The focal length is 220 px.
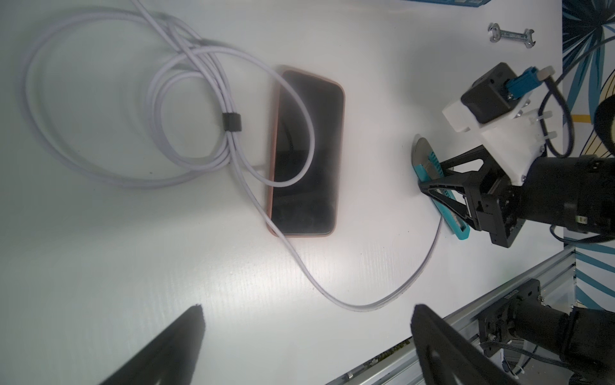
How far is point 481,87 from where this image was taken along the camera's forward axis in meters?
0.174

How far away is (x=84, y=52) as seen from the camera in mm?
148

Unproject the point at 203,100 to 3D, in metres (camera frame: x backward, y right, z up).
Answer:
(-0.181, -0.087, 0.071)

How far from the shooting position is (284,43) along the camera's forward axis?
0.210m

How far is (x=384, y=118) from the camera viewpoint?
0.872 ft

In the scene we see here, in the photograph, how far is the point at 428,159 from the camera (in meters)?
0.282

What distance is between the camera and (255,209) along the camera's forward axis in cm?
20.2

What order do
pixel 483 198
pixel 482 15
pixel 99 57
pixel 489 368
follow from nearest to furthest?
pixel 489 368, pixel 99 57, pixel 483 198, pixel 482 15

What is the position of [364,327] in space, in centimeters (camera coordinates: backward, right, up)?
(-25.9, 6.9, -15.3)

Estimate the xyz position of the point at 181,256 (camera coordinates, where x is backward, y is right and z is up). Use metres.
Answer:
(-0.176, -0.103, -0.050)

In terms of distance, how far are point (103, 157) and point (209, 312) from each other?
0.139 m

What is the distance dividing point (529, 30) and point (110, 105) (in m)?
0.653

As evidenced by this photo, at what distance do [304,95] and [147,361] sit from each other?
0.204m

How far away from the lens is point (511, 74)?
175mm

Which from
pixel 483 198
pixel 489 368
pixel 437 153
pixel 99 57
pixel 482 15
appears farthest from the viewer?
pixel 482 15

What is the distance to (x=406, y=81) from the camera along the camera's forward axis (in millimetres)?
281

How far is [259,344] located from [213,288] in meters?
0.070

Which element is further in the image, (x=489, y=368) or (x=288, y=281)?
(x=288, y=281)

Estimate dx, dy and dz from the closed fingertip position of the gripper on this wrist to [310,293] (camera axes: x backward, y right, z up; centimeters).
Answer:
(-13.2, 0.3, -5.0)

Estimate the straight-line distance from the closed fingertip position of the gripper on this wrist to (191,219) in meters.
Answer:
0.131

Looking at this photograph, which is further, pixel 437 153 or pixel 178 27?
pixel 437 153

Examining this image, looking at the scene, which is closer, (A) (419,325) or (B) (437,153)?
(A) (419,325)

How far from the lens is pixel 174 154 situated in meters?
0.167

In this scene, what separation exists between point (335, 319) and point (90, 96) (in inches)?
11.19

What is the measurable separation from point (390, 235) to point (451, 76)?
0.242 meters

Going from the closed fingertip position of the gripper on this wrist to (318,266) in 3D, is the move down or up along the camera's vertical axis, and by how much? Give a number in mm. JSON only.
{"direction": "down", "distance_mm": 25}

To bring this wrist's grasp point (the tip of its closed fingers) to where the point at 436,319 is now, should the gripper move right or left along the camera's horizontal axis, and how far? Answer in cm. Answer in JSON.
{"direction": "right", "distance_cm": 4.9}
